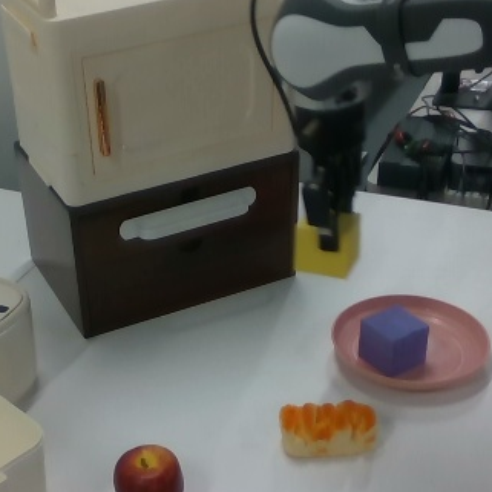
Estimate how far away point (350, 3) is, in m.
0.812
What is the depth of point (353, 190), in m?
1.098
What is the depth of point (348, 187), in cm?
109.3
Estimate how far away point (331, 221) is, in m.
1.041
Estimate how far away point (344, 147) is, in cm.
101.2
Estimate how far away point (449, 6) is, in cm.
72.5
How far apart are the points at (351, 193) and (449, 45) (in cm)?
37.4
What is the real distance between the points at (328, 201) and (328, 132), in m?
0.075
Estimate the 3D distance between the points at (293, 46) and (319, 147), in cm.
19.9
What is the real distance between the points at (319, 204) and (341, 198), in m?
0.037
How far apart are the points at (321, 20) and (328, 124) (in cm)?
19.8
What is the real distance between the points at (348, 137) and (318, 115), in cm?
4.1
